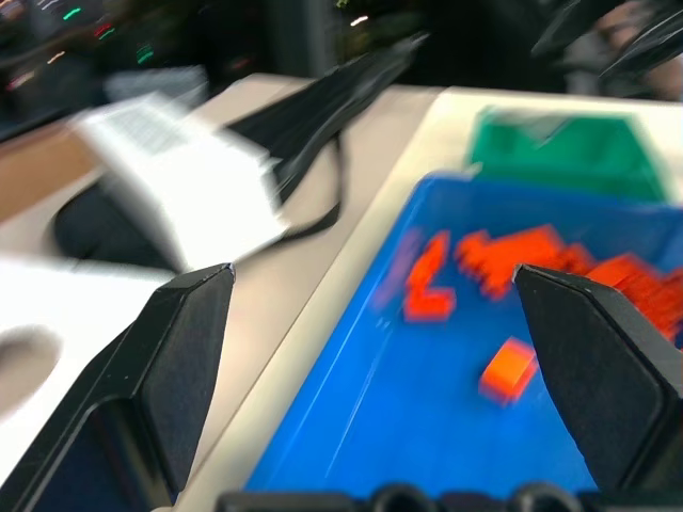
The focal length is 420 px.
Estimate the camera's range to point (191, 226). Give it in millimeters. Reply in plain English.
Somewhere near 309 mm.

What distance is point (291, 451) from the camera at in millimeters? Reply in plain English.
Estimated at 179 mm.

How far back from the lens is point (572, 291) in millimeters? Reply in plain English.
It's 80 mm away.

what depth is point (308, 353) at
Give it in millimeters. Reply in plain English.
The camera is 288 mm from point (308, 353).

